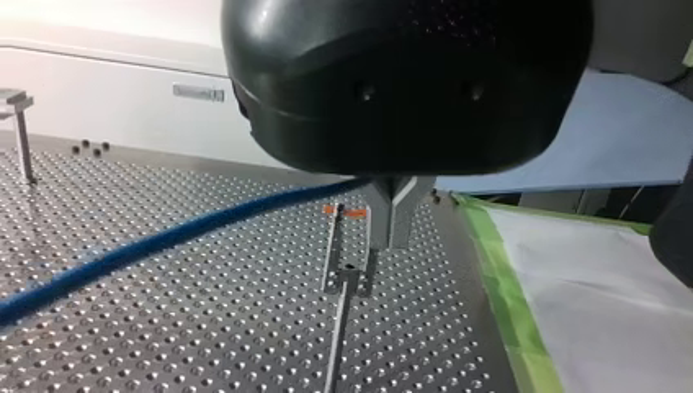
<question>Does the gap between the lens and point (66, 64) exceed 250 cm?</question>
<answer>no</answer>
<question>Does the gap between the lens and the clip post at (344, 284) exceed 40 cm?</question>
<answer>no</answer>
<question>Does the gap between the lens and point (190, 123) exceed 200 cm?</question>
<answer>no</answer>
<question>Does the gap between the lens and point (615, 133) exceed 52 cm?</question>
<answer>yes</answer>
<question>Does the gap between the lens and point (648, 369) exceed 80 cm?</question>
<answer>no</answer>
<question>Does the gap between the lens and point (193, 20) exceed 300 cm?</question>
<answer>no</answer>
